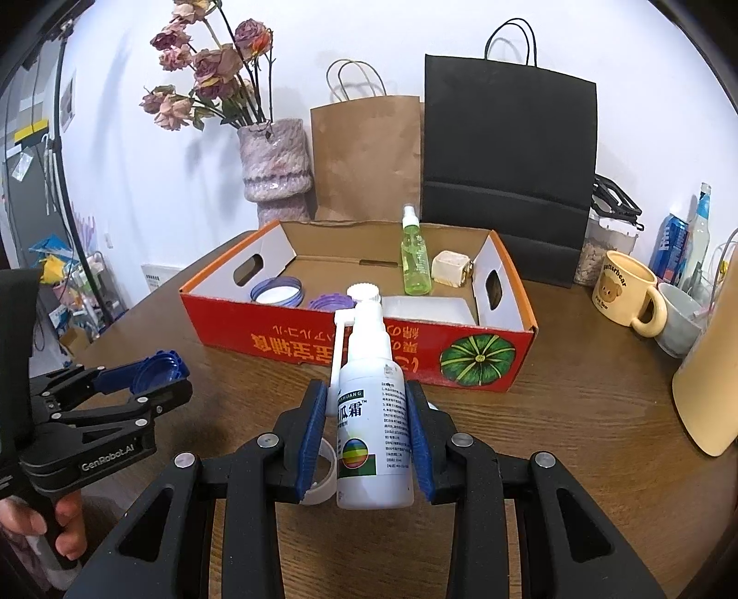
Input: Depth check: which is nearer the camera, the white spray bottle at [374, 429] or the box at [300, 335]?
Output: Closer: the white spray bottle
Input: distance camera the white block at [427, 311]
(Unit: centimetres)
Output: That's 24.9 centimetres.
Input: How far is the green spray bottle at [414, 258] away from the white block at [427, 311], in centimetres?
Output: 10.3 centimetres or so.
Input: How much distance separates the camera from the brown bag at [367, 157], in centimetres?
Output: Looks like 41.0 centimetres.
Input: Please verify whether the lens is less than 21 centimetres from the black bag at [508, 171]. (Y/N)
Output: N.
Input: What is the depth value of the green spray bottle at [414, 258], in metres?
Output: About 0.330 metres from the camera.
